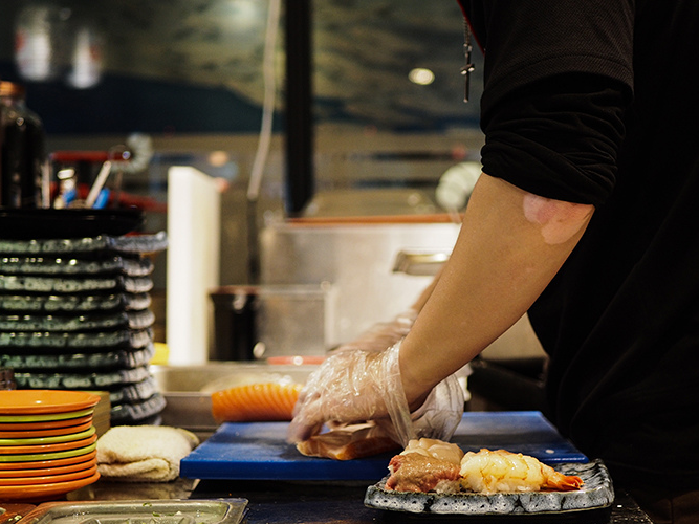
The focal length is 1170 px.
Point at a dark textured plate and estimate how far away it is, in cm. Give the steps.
Position in the image: (503, 501)
Edge pixels: (367, 505), (612, 490)
Apparent size = sqrt((612 - 367)^2 + (505 - 490)^2) = 245 px
Actual size ≈ 18.7 cm
Distance from the camera = focal length * actual size / apparent size = 1170 * 18.7 / 245 = 89.3 cm
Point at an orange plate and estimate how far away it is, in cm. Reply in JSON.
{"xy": [4, 424], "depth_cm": 98.2}
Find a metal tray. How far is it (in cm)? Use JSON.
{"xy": [131, 518], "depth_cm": 90.6}
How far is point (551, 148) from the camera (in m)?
0.92
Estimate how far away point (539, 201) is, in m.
0.93
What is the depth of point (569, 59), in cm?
90.2
